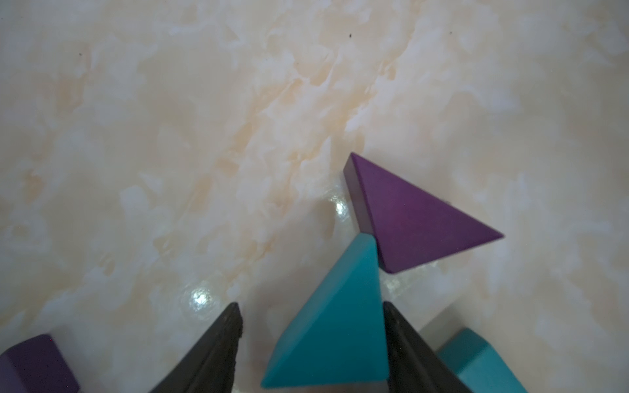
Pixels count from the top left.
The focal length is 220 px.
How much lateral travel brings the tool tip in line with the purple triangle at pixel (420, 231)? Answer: Something like 36 mm right.
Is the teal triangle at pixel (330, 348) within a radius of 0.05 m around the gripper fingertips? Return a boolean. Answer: True
